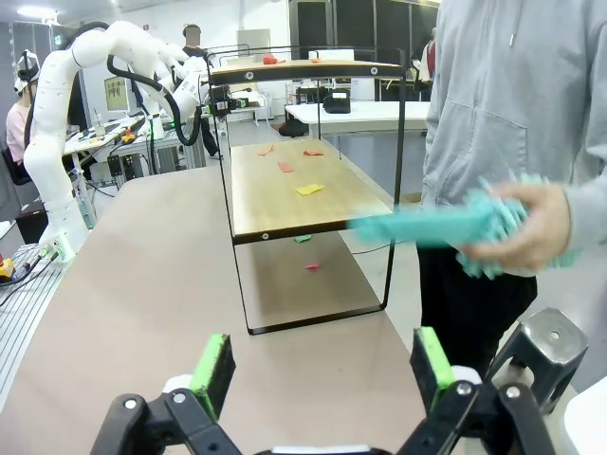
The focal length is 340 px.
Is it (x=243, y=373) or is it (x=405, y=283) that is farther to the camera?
(x=405, y=283)

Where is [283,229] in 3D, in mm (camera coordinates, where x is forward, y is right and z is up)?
(399, -22, 7)

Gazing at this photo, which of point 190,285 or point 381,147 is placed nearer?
point 190,285

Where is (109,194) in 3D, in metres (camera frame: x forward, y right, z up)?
(2.304, -1.458, 0.310)

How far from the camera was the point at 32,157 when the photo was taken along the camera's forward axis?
2.275 ft

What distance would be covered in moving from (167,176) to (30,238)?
69.41 inches

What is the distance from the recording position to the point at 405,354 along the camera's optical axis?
1.374 feet

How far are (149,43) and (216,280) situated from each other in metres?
0.763

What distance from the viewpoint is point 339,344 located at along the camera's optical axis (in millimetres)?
445

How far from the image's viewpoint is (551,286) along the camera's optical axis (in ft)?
4.963

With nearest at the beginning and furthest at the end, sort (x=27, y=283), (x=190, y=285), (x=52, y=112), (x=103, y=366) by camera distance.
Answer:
(x=103, y=366)
(x=190, y=285)
(x=52, y=112)
(x=27, y=283)

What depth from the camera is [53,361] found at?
0.404 metres

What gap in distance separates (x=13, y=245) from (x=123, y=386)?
272.8 centimetres

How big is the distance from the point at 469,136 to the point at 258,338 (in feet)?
1.628

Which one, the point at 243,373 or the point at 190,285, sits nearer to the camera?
the point at 243,373

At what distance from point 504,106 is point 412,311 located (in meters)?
1.334

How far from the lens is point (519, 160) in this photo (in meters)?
0.472

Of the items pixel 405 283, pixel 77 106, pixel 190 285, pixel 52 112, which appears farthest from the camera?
pixel 77 106

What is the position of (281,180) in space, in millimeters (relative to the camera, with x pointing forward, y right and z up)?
(536, -33, 87)

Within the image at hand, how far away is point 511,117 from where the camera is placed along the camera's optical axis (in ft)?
1.497

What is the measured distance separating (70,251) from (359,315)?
2.926 ft

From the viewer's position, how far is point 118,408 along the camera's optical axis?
0.088 m

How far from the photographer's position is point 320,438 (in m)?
0.324
